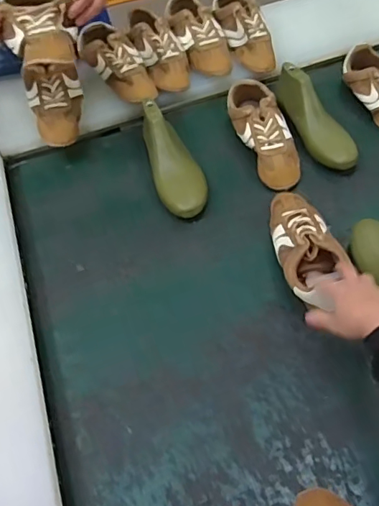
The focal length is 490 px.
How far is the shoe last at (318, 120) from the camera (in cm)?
94.8
